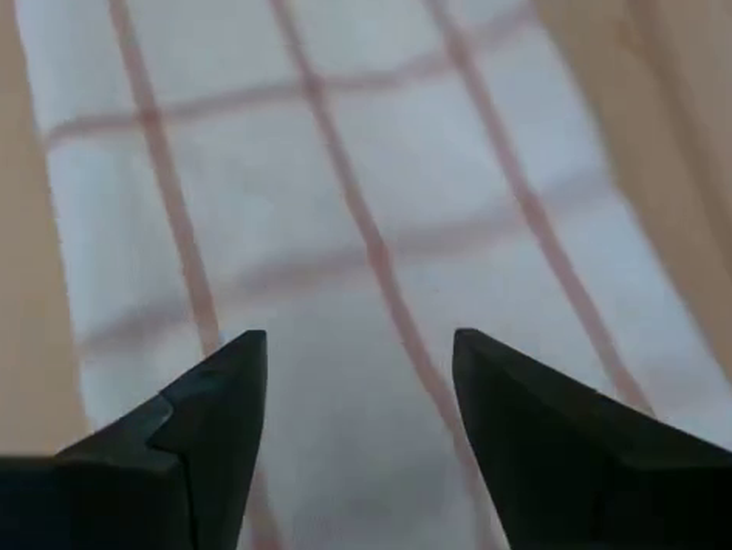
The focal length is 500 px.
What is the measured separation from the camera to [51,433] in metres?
0.135

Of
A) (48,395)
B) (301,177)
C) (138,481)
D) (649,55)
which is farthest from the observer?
(649,55)

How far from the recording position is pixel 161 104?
0.563 feet

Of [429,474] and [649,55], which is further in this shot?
[649,55]

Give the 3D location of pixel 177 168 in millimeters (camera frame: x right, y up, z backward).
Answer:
(-65, 37, -166)

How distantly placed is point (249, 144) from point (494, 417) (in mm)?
127

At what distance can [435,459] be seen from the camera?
15.8cm

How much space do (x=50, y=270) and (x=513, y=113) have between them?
0.577ft

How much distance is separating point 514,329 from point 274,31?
14.1 centimetres

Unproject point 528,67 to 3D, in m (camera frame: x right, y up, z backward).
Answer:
(0.065, 0.084, -0.210)

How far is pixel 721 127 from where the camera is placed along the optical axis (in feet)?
0.729

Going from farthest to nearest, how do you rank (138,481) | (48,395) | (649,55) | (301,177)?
(649,55)
(301,177)
(48,395)
(138,481)

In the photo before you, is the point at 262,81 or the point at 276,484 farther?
the point at 262,81

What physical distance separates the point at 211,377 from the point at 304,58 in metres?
0.149

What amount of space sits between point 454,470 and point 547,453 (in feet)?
0.297

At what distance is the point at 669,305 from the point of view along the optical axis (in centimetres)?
19.2

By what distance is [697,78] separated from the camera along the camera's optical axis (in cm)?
22.7

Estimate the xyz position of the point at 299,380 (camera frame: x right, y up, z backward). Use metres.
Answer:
(-0.021, -0.033, -0.155)

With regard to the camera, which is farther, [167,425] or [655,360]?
[655,360]

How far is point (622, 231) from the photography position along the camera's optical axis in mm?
197

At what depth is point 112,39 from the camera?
174mm

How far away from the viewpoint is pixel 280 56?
18.7 cm

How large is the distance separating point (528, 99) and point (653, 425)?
0.164 m
